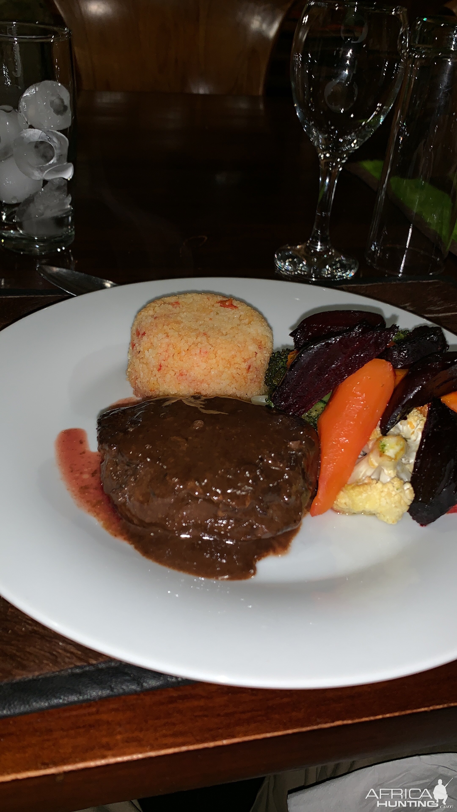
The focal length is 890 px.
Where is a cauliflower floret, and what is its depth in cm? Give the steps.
Location: (376, 498)
Opposite edges: (335, 500), (413, 498)
Size in the image = √((413 − 335)² + (500 − 498)²) = 78 px
Real size ≈ 3.8 cm
Depth = focal length × real size / size in the image = 890 × 3.8 / 78 = 43.4 cm
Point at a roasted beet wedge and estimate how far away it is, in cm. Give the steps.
Location: (328, 366)
Opposite edges: (275, 403), (395, 327)
Size in the image = √((395 − 275)² + (403 − 327)²) = 142 px
Real size ≈ 7.2 cm
Depth = focal length × real size / size in the image = 890 × 7.2 / 142 = 45.1 cm
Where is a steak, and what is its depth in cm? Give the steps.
Location: (208, 468)
Opposite edges: (101, 456), (315, 480)
Size in the image = √((315 − 101)² + (480 − 456)²) = 215 px
Real size ≈ 10.1 cm
Depth = focal length × real size / size in the image = 890 × 10.1 / 215 = 41.8 cm
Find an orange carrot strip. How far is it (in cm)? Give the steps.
Location: (350, 426)
Opposite edges: (313, 514), (378, 358)
Size in the image = √((378 − 313)² + (514 − 358)²) = 169 px
Real size ≈ 8.4 cm
Depth = focal length × real size / size in the image = 890 × 8.4 / 169 = 44.2 cm
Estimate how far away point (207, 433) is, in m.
0.422
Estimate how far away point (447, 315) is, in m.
0.593
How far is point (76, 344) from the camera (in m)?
0.521
